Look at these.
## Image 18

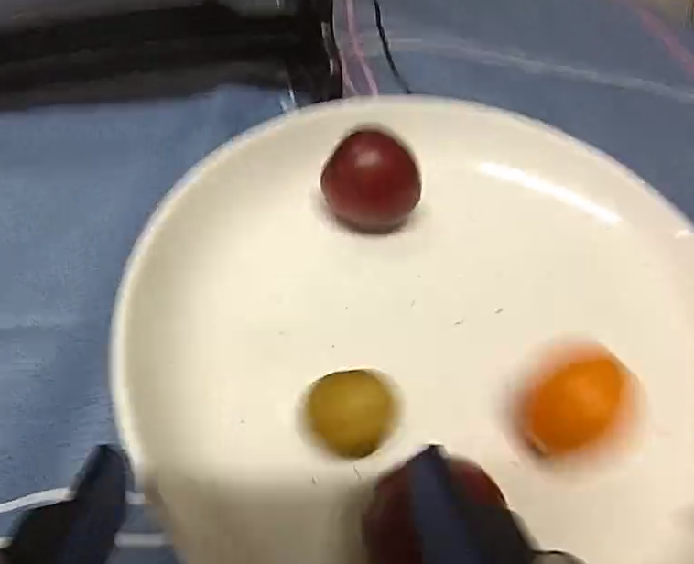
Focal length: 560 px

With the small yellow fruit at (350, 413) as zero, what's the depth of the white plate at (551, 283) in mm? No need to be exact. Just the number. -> 79
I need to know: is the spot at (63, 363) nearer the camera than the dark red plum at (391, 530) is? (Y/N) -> N.
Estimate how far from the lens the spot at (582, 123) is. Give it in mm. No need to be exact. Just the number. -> 342
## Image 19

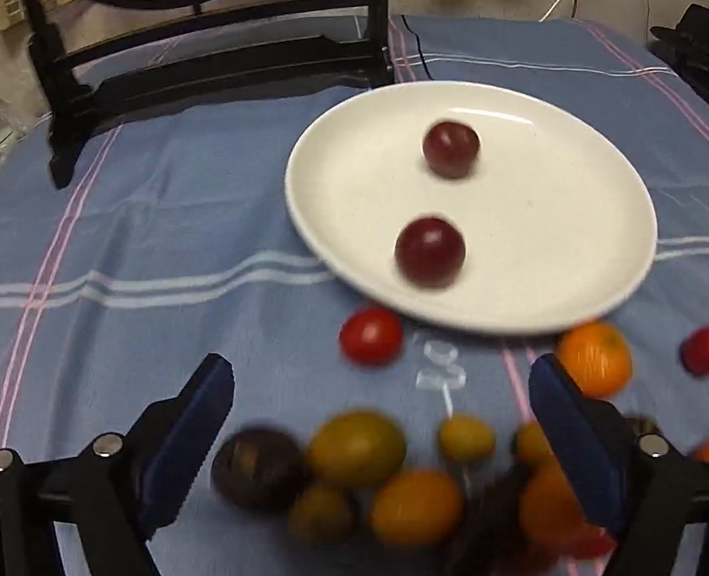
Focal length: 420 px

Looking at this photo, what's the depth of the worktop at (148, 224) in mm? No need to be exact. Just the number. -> 288
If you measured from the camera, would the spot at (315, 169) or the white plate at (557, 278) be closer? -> white plate at (557, 278)
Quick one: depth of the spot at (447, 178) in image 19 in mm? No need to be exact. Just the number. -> 297
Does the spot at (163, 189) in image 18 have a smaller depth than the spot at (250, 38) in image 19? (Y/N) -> Y.
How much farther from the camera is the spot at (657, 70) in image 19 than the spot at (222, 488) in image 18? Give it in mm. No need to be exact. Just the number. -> 268
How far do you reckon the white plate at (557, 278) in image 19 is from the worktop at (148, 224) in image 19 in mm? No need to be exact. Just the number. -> 290
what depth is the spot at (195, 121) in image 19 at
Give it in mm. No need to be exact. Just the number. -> 370
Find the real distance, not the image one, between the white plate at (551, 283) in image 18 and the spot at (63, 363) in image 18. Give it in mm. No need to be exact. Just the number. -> 202
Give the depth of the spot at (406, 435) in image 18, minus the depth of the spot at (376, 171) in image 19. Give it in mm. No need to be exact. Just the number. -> -123
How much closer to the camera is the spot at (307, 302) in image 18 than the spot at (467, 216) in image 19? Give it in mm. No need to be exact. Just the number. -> 62
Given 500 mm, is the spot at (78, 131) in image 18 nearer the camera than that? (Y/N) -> Y.
